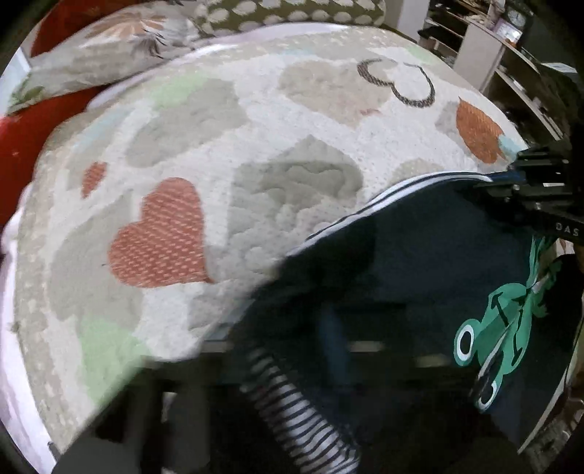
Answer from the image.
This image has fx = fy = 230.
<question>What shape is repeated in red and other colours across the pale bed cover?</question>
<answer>Hearts</answer>
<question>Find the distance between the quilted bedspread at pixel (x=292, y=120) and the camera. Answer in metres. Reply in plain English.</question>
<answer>The quilted bedspread at pixel (x=292, y=120) is at a depth of 0.169 m.</answer>
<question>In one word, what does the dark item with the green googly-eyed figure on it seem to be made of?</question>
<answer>Fabric</answer>
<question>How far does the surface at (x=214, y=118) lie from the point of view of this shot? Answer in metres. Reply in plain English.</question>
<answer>The surface at (x=214, y=118) lies at roughly 0.174 m from the camera.</answer>
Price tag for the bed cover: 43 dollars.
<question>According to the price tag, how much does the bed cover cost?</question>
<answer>43 dollars</answer>
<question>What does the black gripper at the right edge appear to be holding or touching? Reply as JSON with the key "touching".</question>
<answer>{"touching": "dark garment"}</answer>
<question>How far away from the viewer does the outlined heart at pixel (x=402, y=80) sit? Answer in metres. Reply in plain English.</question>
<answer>In camera coordinates, the outlined heart at pixel (x=402, y=80) has a depth of 0.193 m.</answer>
